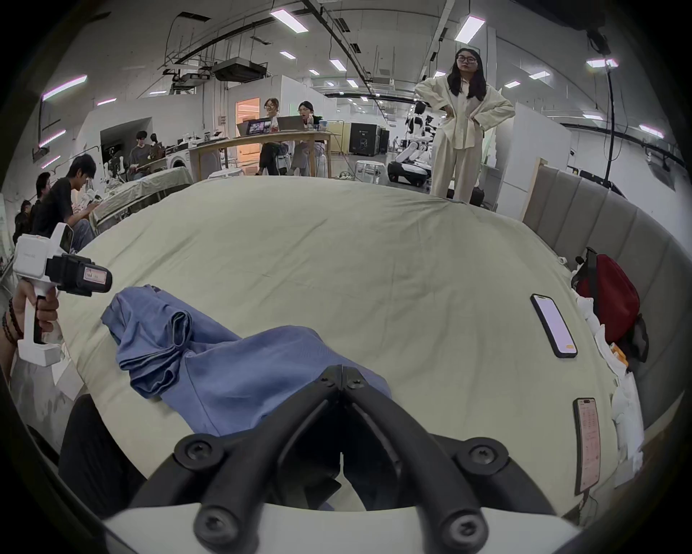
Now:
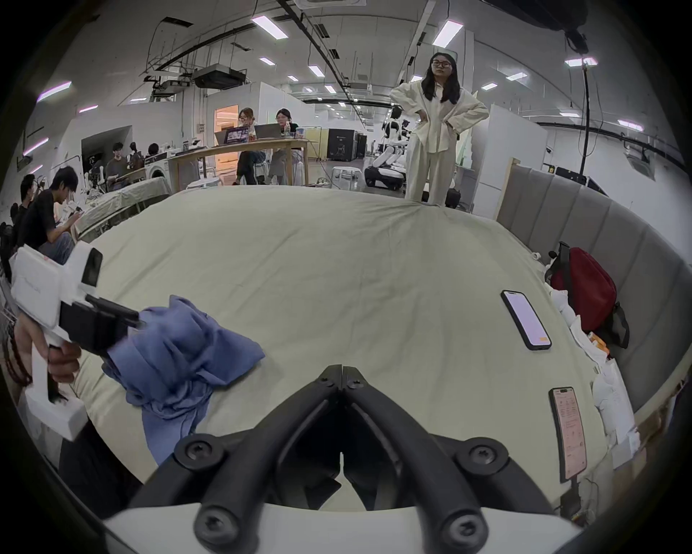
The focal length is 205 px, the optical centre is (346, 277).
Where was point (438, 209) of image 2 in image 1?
[465, 207]
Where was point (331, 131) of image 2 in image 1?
[353, 125]
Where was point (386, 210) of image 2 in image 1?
[413, 205]
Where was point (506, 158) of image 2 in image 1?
[533, 158]
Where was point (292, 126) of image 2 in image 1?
[315, 118]
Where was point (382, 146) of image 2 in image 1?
[405, 142]
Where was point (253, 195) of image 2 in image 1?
[276, 186]
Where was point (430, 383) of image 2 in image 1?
[463, 388]
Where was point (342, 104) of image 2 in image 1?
[364, 98]
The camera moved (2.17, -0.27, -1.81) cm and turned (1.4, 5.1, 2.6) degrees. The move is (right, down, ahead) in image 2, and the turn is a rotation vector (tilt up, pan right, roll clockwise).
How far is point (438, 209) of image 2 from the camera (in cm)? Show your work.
In image 1: (465, 207)
Lens distortion: too large to triangulate
Depth ~ 87.7 cm
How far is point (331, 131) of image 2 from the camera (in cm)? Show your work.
In image 1: (353, 125)
Lens distortion: too large to triangulate
Depth ~ 623.8 cm
